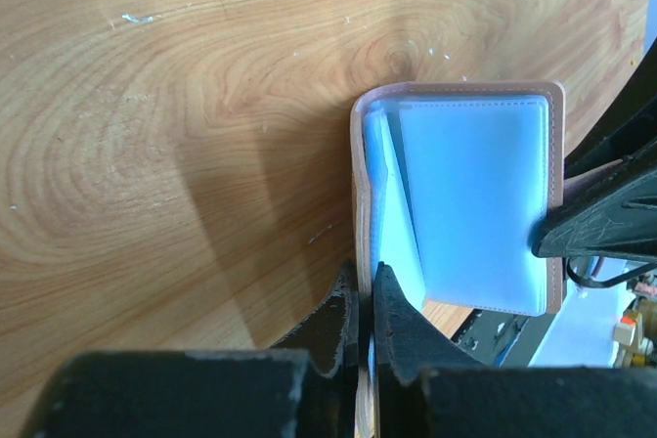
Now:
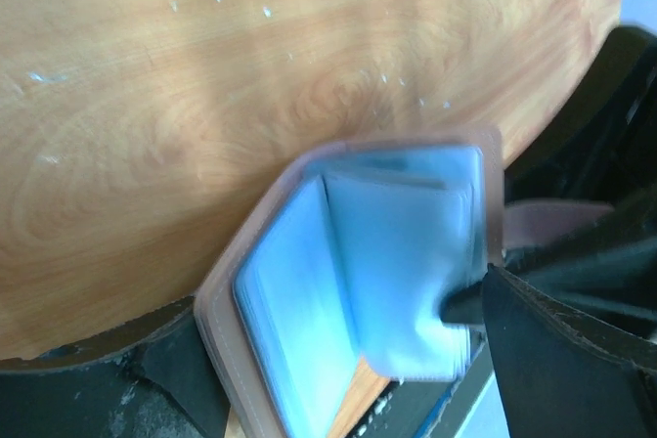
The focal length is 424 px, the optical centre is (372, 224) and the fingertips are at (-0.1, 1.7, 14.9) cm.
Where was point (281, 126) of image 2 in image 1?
[337, 88]
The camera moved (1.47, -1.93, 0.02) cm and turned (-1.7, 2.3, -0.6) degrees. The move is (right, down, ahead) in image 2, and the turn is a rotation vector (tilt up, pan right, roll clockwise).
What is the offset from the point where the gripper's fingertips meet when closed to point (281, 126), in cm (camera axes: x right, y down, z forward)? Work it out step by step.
In image 1: (337, 88)
Lens distortion: small
Corrected for the turn = (337, 88) rotated by (1.7, -2.3, 0.6) degrees = (321, 73)
Disparity in y = 73 - 126 = -53 px
Pixels from centre = 73 - 224 = -151 px
Depth = (focal length * move down - pixels from centre * move ahead) / disparity = (424 * (-1.93) - (-151) * 0.02) / (-53) = (-818.32 - (-3.02)) / (-53) = -815.3 / (-53) = 15.4 cm
Right of the camera = (x - centre x) * depth / focal length = (281 - 372) * 15.4 / 424 = -3.3 cm
Down from the camera = (y - centre y) * depth / focal length = (126 - 224) * 15.4 / 424 = -3.6 cm
Offset = (right, down, depth) - fingertips = (-3.3, -3.6, 15.4) - (-0.1, 1.7, 14.9) = (-3.2, -5.3, 0.5) cm
Would closing now pinch that exact spot? no
